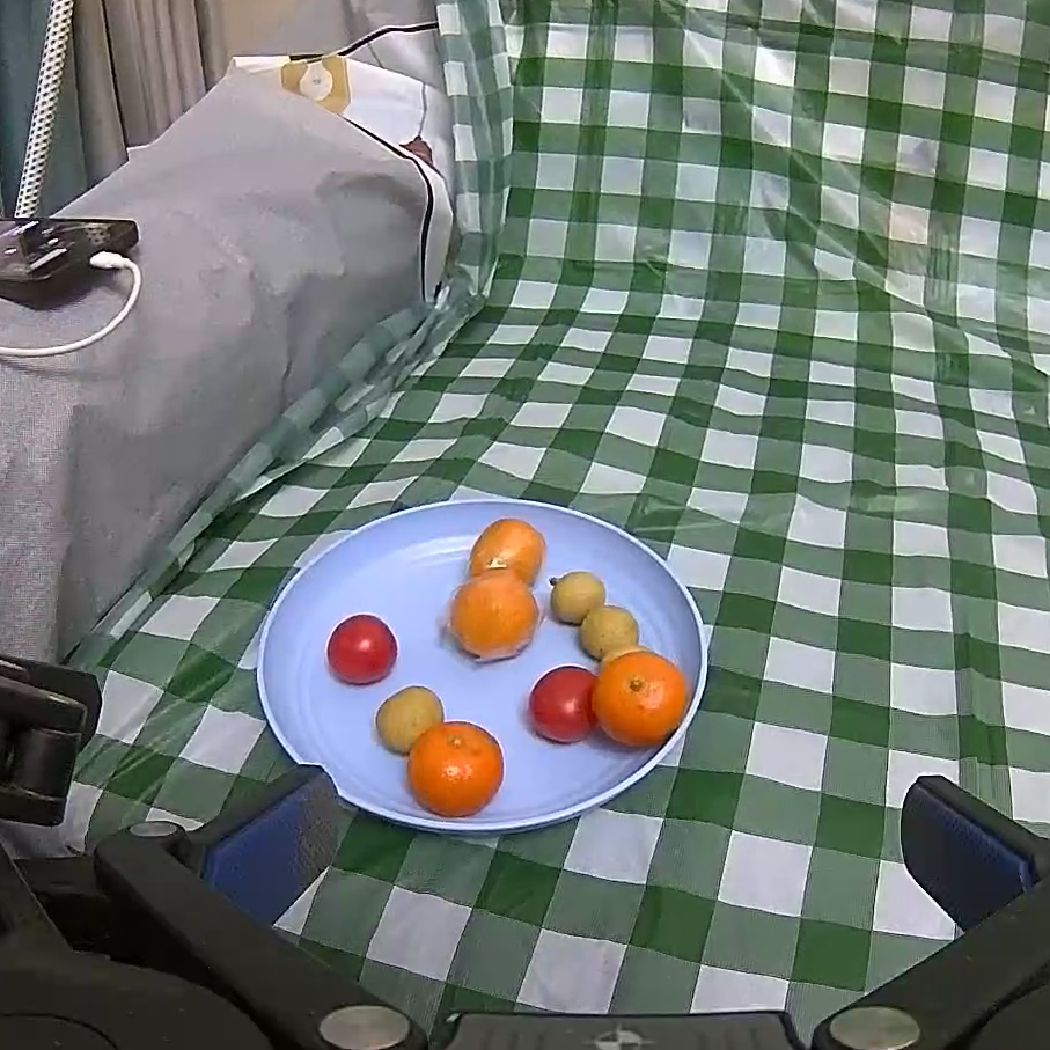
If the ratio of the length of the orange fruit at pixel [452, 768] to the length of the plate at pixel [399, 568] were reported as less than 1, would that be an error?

No

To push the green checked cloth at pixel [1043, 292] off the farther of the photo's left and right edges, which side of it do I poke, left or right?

Right

